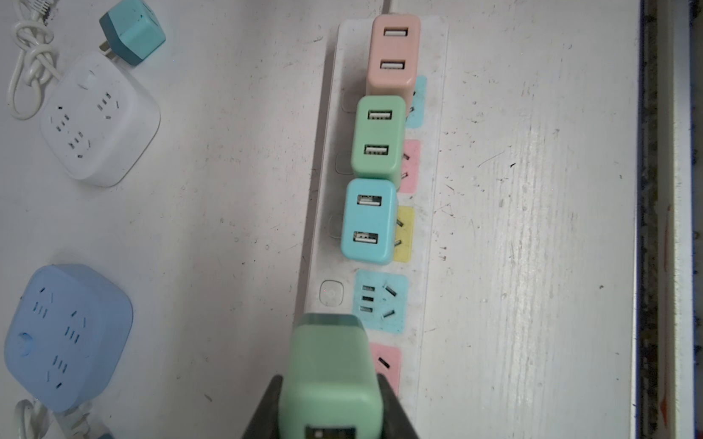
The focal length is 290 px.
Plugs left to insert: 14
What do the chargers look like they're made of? They look like they're made of smooth, hard plastic.
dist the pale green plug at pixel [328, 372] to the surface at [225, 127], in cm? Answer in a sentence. I get 23.7 centimetres.
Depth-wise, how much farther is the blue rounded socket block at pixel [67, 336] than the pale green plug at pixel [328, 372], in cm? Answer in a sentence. The gap is 14.2 centimetres.
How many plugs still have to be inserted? There are 14 plugs left to insert.
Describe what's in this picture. A gripper holds a pale green plug over a long white power strip with pink, green and blue USB chargers on it, and other socket blocks lie to the left on a scuffed white surface.
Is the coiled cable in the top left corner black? No, it's white.
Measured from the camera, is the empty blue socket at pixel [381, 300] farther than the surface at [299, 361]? Yes
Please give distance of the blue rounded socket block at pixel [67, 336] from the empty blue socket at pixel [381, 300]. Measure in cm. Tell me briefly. About 26.1 centimetres.
